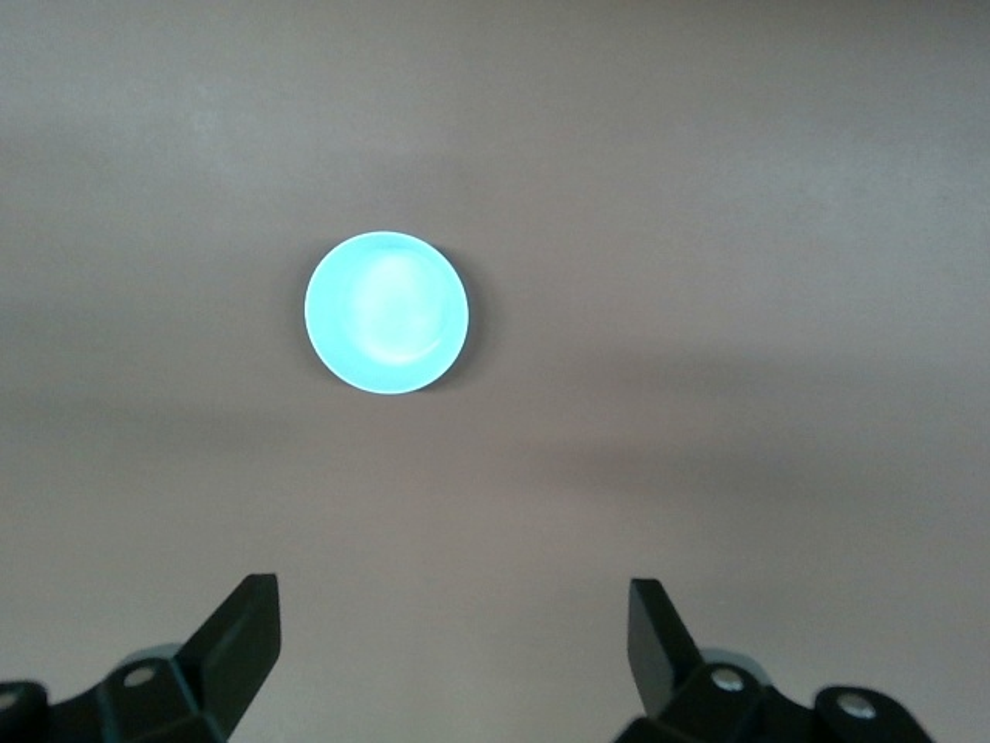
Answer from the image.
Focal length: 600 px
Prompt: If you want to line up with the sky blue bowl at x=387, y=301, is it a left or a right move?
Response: Left.

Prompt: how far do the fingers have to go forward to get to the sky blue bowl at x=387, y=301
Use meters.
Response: 0.325 meters.

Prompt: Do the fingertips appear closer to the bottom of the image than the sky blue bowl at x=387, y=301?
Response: Yes.

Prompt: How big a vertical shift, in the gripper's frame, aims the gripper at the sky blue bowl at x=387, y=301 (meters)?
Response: 0.081 meters up.

